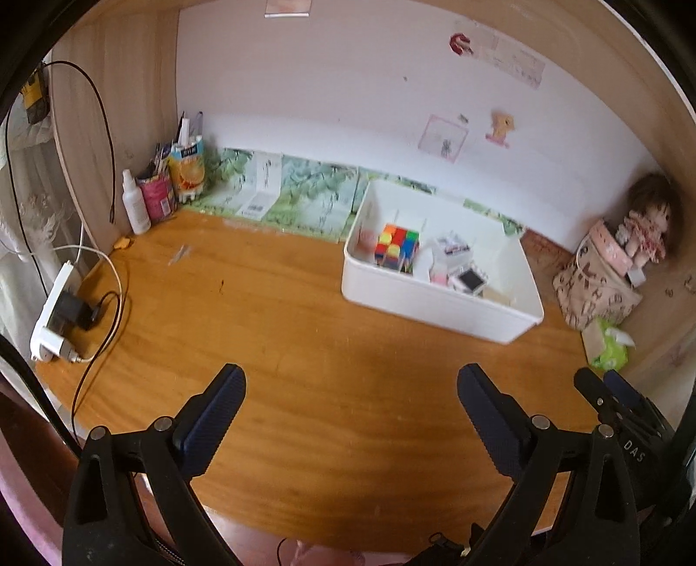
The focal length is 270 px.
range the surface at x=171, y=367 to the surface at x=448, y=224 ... 537 mm.
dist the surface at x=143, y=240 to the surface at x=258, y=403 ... 388 mm.
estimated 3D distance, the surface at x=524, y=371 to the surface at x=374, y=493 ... 306 mm.
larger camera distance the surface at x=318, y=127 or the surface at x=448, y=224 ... The surface at x=448, y=224.
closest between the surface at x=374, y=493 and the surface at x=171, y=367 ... The surface at x=374, y=493.
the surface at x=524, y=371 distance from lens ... 358 mm.
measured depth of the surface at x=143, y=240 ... 397 mm.
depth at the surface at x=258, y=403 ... 274 mm.
